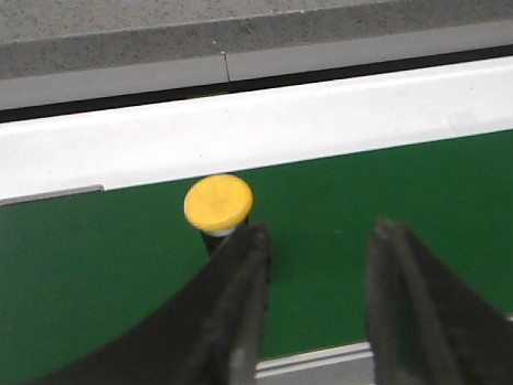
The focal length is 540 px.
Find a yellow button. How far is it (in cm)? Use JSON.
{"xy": [220, 202], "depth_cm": 29.9}
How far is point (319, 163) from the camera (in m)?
0.42
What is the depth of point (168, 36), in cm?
50.8
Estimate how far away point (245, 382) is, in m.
0.09
